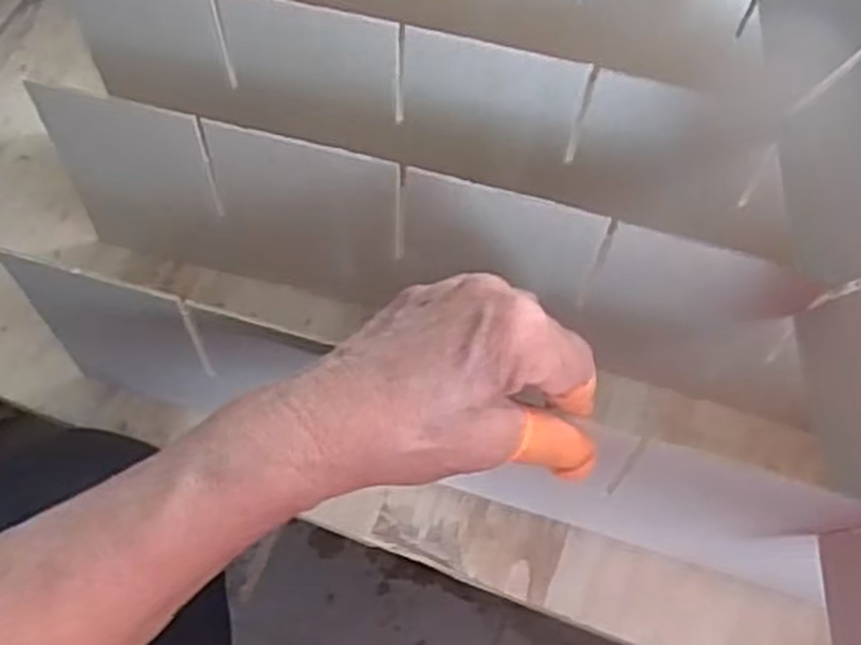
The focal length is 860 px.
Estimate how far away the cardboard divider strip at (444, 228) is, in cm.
44.8
